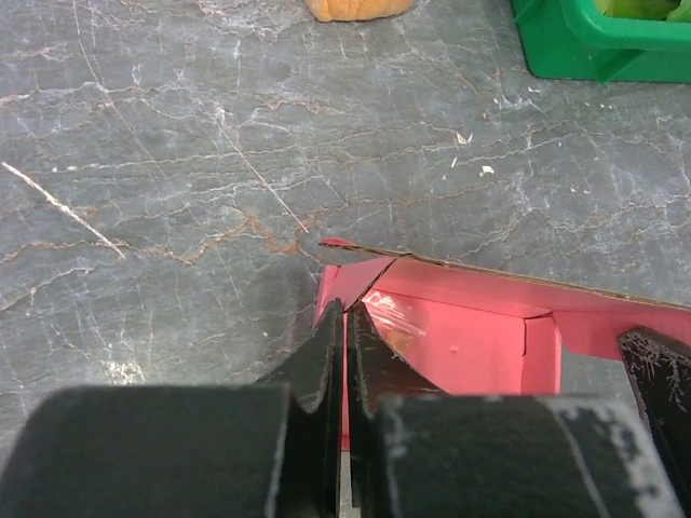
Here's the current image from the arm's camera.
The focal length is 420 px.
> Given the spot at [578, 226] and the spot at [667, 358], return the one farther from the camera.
the spot at [578, 226]
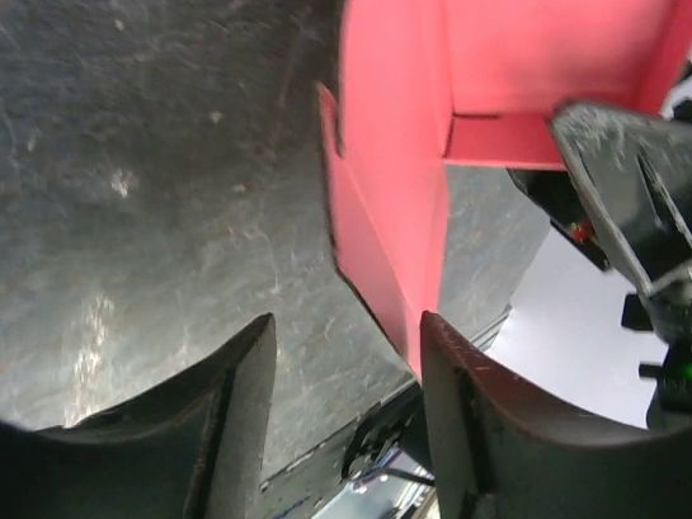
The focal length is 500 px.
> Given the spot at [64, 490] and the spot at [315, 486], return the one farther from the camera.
the spot at [315, 486]
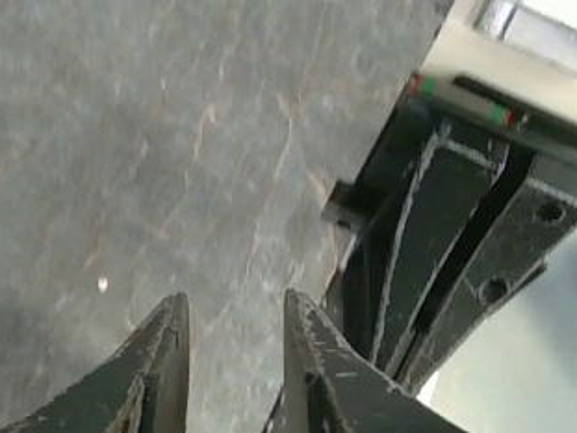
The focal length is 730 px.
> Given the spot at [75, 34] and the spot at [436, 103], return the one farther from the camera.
the spot at [75, 34]
